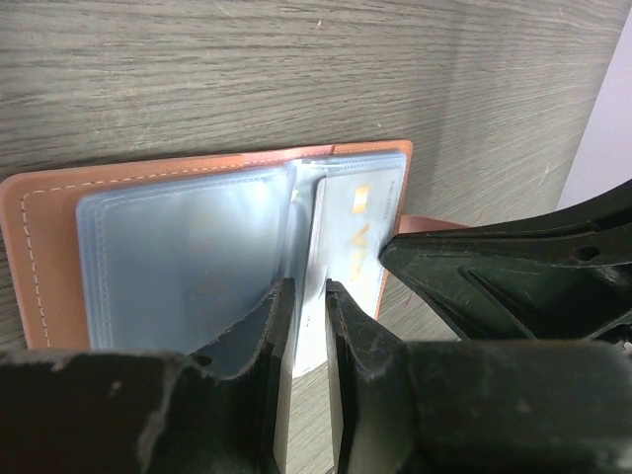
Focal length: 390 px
Pixel <489, 444> sits 1.1 in from the camera.
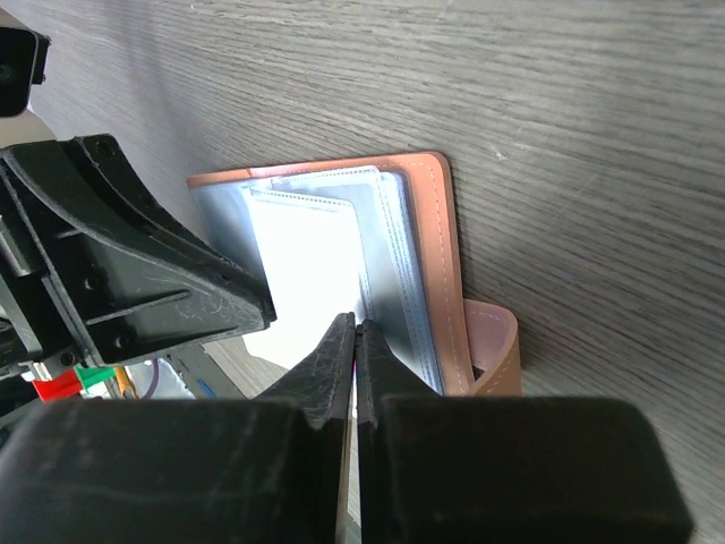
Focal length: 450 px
Pixel <158, 52> sits 8.4 in from the camera.
